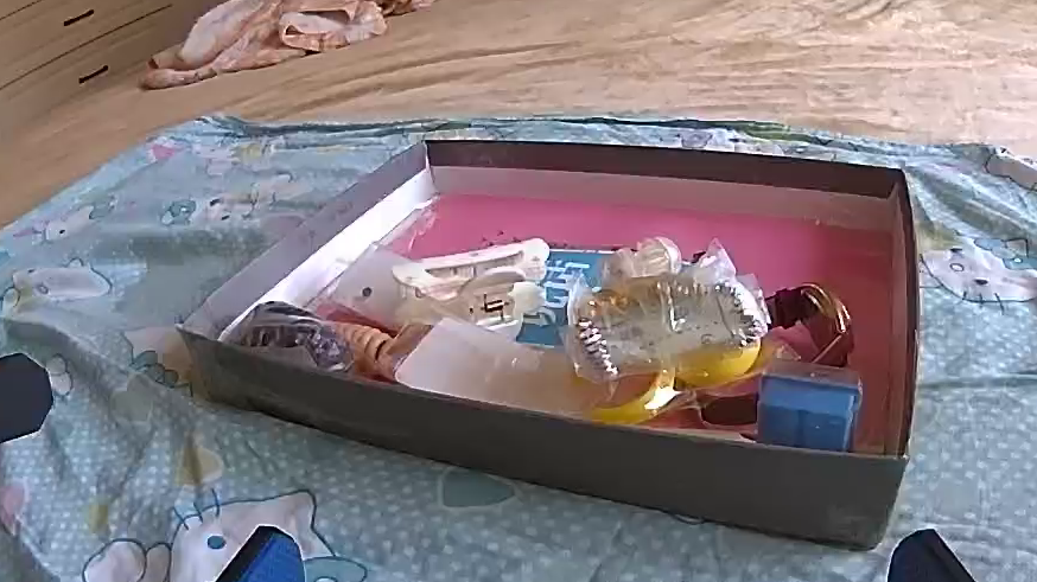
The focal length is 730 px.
How wide should I open the fingers to get around the small blue box at pixel (809, 404)?
(A) 0.200 m
(B) 0.030 m
(C) 0.107 m
(D) 0.057 m
B
From this vantage point, how far off is the small blue box at pixel (809, 404)?
(A) 0.336 m
(B) 0.535 m
(C) 0.133 m
(D) 0.212 m
D
